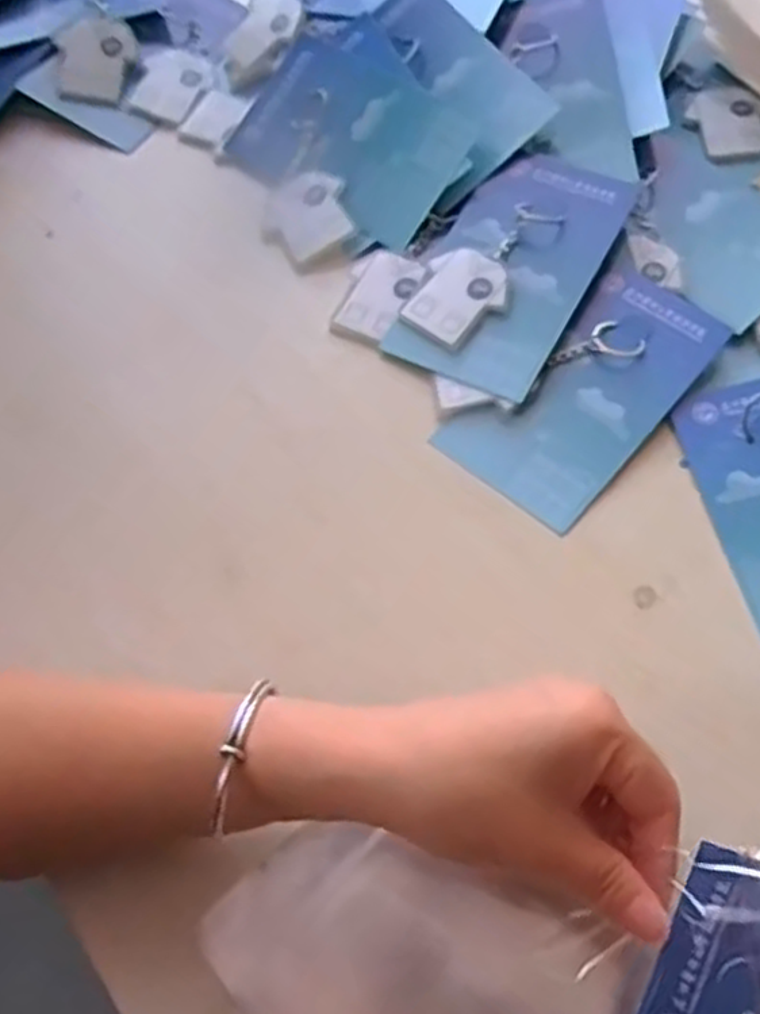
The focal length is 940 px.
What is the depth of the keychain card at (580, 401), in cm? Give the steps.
Edges: (665, 289), (494, 490)
Physical span ≈ 12.6 cm
Span in pixels = √((665 − 494)² + (490 − 289)²) = 264 px
Distance = focal length × physical span / span in pixels = 940 × 12.6 / 264 = 44.9 cm
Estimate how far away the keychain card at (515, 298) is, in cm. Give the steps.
Edges: (568, 164), (448, 380)
Physical span ≈ 12.4 cm
Span in pixels = √((568 − 448)² + (380 − 164)²) = 247 px
Distance = focal length × physical span / span in pixels = 940 × 12.4 / 247 = 47.2 cm
